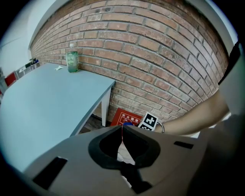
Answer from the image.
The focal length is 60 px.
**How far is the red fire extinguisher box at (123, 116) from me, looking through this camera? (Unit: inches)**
Around 17.8 in.

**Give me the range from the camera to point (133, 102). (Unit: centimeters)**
Around 48.4 cm.

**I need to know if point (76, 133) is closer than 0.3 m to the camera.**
Yes.

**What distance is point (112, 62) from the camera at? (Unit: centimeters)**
Around 33.3 cm.

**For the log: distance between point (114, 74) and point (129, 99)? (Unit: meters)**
Around 0.232 m.

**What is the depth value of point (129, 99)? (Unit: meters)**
Around 0.478 m.

